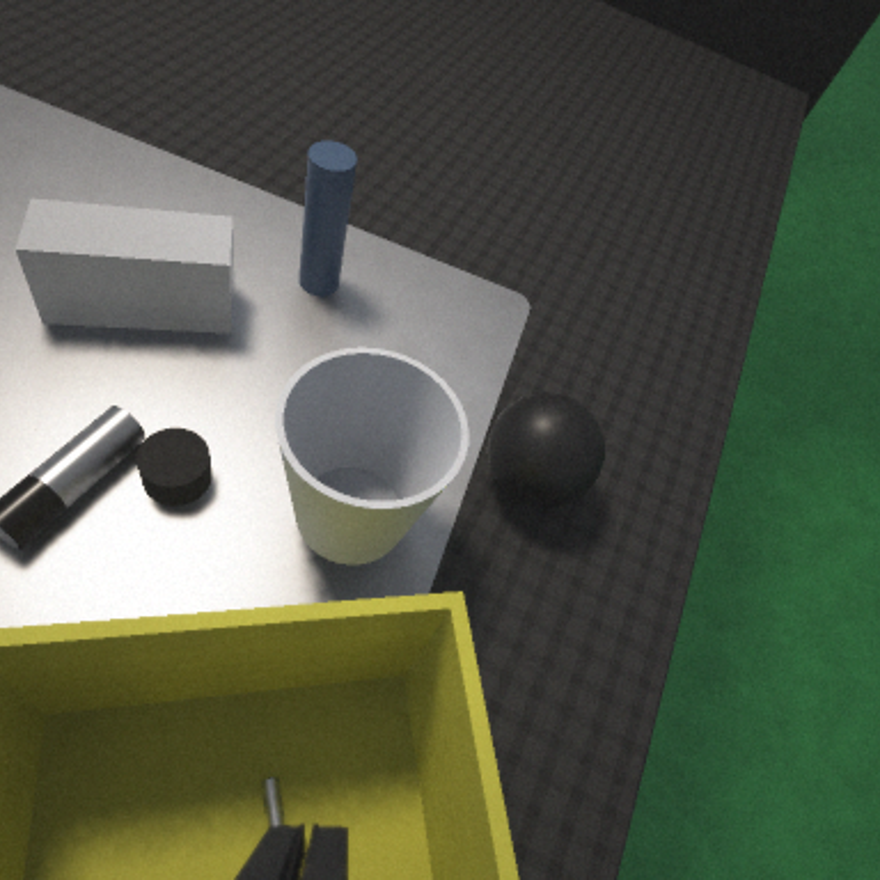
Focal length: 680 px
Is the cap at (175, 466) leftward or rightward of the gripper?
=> From what I can see, left.
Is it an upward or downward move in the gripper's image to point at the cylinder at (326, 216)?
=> It's up.
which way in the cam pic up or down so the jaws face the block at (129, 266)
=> That's a move up.
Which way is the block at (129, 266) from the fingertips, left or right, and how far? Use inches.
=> Maybe 5.1 in to the left.
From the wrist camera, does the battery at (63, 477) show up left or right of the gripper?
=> Should be left.
